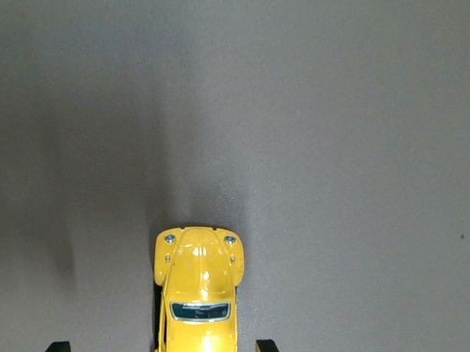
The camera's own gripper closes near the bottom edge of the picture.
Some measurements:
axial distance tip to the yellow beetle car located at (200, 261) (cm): 1.8
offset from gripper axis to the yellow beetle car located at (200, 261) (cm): right by 1.7 and up by 3.6
